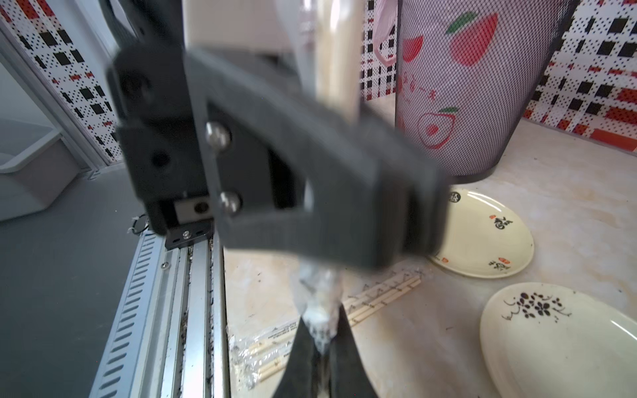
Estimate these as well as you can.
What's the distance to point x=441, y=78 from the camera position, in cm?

30.8 centimeters

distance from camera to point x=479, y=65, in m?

0.281 meters

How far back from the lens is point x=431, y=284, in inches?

10.5 inches

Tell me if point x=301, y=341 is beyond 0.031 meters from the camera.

yes

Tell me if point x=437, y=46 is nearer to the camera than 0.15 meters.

no

